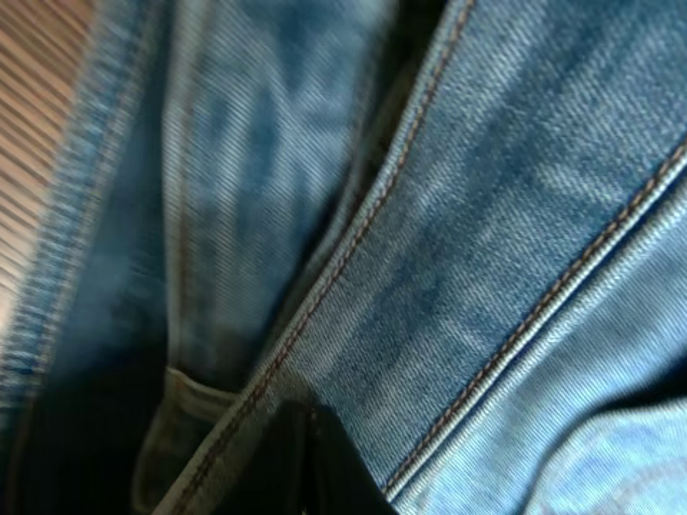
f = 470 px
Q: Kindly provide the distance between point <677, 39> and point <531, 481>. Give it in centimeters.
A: 13.0 centimeters
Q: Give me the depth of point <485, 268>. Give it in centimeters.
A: 11.9 centimeters
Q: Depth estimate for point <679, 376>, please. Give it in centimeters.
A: 14.5 centimeters
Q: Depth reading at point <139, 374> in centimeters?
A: 11.6 centimeters
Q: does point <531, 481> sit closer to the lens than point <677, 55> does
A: no
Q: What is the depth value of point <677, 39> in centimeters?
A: 10.8 centimeters
